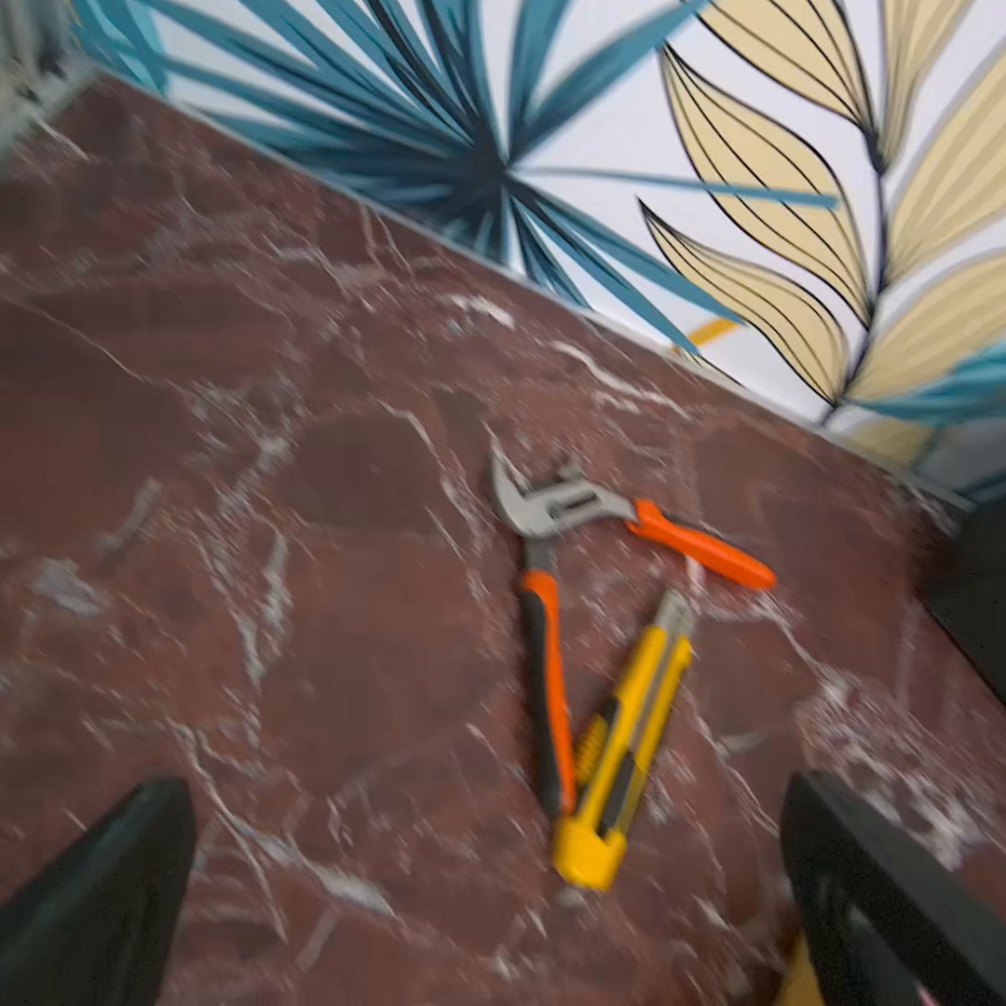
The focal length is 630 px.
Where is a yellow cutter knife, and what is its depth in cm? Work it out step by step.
Pixel: (621, 740)
Edges: (572, 883), (673, 590)
Size in pixels = √((673 - 572)² + (883 - 590)²) = 310 px
True size ≈ 15.7 cm
Depth = focal length · true size / size in pixels = 630 · 15.7 / 310 = 31.9 cm
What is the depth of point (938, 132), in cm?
37.5
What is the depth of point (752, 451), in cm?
48.8
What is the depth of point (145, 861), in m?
0.083
